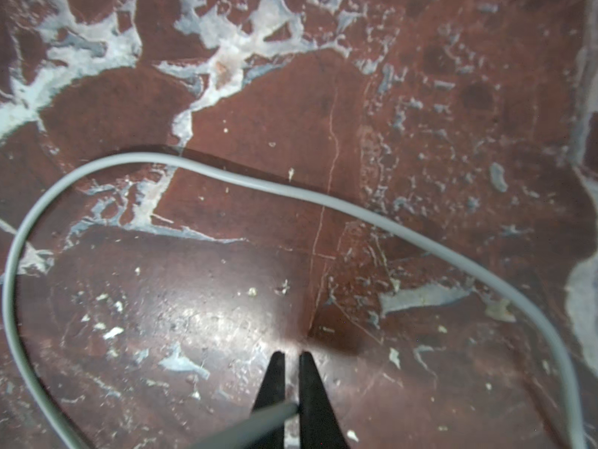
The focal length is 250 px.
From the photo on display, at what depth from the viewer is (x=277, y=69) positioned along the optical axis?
0.098 metres

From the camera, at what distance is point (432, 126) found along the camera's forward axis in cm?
9.4

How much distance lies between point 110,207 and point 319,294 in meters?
0.104

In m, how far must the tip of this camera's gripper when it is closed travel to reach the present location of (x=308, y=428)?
0.033

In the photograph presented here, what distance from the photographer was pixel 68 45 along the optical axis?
10.7cm

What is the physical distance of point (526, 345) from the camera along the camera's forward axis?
3.95 inches

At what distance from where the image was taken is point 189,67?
0.102 metres

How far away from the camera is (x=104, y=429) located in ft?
0.442

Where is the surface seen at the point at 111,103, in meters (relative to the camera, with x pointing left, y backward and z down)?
(0.084, -0.109, -0.050)

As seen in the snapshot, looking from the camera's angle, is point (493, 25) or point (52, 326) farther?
point (52, 326)

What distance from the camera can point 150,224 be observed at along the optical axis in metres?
0.114

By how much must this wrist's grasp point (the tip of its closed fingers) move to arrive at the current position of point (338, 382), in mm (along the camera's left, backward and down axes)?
(-22, -18, 16)

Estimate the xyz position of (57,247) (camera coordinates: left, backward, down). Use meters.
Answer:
(0.122, -0.123, 0.011)

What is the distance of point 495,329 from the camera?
101 mm

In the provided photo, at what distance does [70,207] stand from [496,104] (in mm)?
186

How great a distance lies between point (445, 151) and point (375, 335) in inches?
2.88

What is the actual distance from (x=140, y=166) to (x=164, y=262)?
0.139ft

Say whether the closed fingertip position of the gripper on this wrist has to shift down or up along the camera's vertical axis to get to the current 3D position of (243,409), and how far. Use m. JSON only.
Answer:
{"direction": "down", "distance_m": 0.034}

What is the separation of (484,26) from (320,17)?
5.7cm

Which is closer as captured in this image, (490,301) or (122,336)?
(490,301)

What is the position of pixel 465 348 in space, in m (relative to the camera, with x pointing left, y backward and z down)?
(-0.066, -0.103, 0.046)

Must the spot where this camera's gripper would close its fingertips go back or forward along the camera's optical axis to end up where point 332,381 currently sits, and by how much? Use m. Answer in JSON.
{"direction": "forward", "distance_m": 0.018}

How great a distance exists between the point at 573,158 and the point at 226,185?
0.126 meters

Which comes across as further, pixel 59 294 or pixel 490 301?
pixel 59 294

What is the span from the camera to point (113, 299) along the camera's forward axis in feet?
0.402
